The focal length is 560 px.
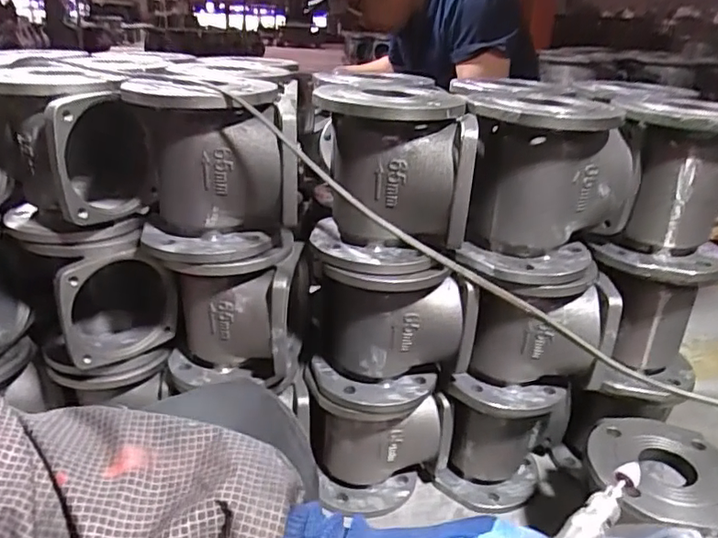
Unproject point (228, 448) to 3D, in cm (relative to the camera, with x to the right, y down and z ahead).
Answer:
(-6.2, 8.5, 26.8)

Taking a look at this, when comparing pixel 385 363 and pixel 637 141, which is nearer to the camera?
pixel 637 141

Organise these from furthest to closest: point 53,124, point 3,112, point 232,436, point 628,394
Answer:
point 628,394 → point 3,112 → point 53,124 → point 232,436

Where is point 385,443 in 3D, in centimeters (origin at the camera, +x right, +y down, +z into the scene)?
(3.8, 25.1, 80.9)

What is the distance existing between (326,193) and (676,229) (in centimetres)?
49.1

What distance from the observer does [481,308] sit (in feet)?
2.377

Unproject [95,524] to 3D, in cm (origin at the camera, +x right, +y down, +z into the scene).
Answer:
(-11.0, 10.7, 23.7)

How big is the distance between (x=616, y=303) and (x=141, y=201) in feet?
2.094

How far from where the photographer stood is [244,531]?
23.0 centimetres

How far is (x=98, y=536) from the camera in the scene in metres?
0.234

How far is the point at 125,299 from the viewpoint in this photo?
0.866m

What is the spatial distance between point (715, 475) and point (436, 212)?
450 mm

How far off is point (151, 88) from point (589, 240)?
1.864 feet

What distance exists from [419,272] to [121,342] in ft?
1.443

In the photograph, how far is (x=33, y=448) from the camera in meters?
0.260

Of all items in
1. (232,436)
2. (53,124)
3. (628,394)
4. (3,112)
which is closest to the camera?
(232,436)

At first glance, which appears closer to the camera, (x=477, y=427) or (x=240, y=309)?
(x=240, y=309)

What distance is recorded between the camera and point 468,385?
0.778 meters

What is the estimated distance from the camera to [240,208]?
2.236ft

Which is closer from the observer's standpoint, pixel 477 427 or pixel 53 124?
pixel 53 124

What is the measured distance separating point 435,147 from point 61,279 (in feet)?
1.593

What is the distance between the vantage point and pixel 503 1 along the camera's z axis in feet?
3.535

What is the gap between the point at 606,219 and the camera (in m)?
0.709
